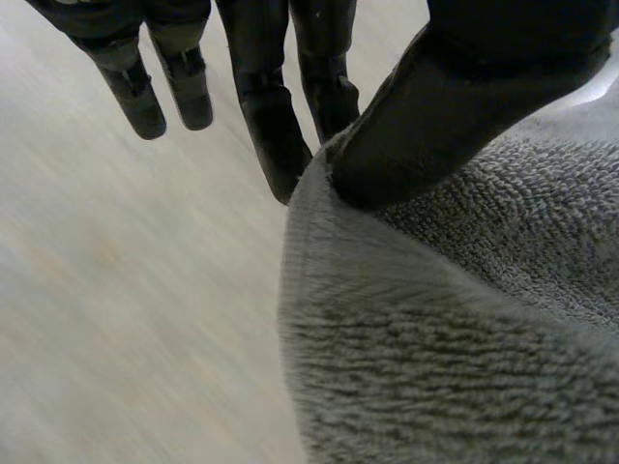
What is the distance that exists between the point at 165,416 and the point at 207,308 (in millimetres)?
136

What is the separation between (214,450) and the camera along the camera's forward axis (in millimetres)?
468

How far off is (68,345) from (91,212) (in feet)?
0.537

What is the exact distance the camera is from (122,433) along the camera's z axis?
1.450ft

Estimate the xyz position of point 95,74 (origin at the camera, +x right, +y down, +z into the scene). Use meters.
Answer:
(-0.295, -0.220, 0.516)

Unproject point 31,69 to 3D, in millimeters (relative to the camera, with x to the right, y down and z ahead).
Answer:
(-366, -219, 494)

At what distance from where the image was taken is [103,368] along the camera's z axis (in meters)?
0.449

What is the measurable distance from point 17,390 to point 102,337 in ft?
0.314

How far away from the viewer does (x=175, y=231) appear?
506 millimetres

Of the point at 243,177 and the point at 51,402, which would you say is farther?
the point at 243,177

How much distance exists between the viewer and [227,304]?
1.668 ft

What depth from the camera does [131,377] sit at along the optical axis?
0.456m

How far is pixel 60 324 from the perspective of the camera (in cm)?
44.5

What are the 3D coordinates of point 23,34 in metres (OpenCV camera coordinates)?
(-0.380, -0.267, 0.500)

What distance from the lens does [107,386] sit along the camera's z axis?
447mm

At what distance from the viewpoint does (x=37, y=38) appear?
1.654ft

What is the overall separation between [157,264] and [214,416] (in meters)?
0.206

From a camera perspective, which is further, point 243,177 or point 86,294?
point 243,177

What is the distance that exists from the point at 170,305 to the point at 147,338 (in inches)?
1.87

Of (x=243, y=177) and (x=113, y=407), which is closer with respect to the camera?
(x=113, y=407)

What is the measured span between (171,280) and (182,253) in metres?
0.038
